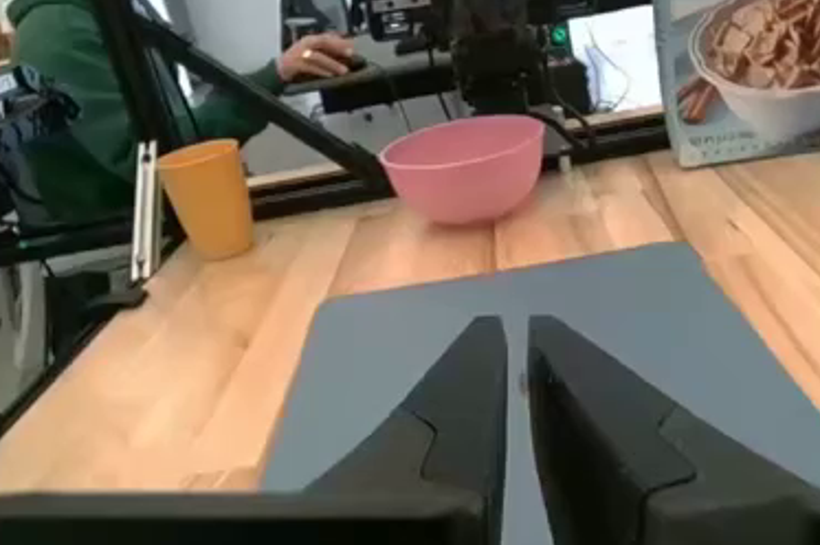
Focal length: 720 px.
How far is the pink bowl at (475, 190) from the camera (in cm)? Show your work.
Real span ~ 12.8 cm
Edges: (393, 181), (538, 160)
Apparent span = sqrt((538 - 393)**2 + (181 - 160)**2) = 147 px
Depth = focal length * real span / apparent span = 720 * 12.8 / 147 = 62.7 cm
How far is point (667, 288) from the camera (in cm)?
47.3
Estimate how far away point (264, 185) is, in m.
0.834
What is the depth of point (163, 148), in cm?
75.2
